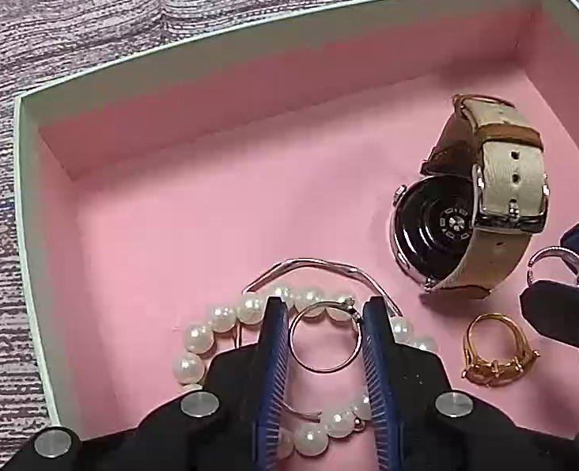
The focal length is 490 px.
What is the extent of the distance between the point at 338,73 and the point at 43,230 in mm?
108

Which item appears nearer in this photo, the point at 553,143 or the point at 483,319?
the point at 483,319

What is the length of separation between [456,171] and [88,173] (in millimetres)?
125

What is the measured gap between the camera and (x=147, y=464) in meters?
0.068

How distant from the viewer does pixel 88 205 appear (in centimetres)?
15.8

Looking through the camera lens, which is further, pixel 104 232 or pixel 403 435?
pixel 104 232

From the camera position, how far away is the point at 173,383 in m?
0.137

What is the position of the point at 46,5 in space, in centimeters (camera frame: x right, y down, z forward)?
(-13.1, -11.7, 21.2)

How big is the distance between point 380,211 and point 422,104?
0.050 meters

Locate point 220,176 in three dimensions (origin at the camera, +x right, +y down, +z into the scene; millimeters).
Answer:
(-24, -20, 166)

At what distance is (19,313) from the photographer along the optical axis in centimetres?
14.4

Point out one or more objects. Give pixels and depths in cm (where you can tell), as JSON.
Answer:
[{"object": "thin silver ring", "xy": [320, 340]}, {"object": "pink-lined box", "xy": [39, 150], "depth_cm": 13.0}, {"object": "gold ring", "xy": [498, 348]}, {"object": "pearl bracelet", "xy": [198, 348]}]

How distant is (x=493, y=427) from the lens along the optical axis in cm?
7.3

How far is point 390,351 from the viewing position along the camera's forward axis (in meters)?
0.099

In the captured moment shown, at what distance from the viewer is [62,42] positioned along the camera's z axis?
19.8 cm

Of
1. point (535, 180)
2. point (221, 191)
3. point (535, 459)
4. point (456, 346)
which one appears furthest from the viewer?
point (221, 191)

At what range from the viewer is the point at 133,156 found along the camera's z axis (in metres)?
0.160
